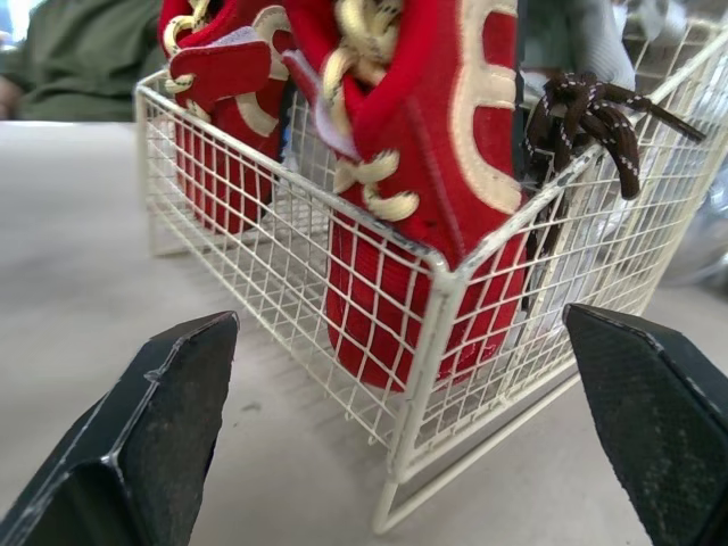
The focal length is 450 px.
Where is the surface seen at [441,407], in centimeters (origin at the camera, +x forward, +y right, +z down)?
(15.5, 2.8, 4.7)

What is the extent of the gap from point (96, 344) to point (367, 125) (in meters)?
0.17

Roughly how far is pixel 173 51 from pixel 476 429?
20.3 centimetres

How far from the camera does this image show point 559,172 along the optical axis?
130mm

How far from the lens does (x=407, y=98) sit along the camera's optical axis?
0.310 feet

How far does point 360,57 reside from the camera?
10.4 cm

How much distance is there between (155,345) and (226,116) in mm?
168

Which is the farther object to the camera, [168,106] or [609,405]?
[168,106]

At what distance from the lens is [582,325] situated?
92 millimetres

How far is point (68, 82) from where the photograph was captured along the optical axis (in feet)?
2.75

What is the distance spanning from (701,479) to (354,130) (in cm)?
8.8

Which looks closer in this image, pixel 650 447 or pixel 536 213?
pixel 650 447

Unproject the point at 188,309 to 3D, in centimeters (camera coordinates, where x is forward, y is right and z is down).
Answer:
(22.6, -8.8, 1.8)

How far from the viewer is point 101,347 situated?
0.636 feet

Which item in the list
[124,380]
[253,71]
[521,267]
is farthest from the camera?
[253,71]

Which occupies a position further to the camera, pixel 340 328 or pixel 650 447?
pixel 340 328

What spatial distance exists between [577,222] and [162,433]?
0.14m

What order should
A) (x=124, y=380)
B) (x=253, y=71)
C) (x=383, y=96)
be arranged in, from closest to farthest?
(x=124, y=380), (x=383, y=96), (x=253, y=71)

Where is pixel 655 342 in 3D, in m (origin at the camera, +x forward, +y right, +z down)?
(0.071, 0.047, 0.011)

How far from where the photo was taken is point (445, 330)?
0.11 meters

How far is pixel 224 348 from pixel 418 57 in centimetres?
7.4

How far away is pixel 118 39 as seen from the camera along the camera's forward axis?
0.80 meters

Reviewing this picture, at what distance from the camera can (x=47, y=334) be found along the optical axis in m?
0.20
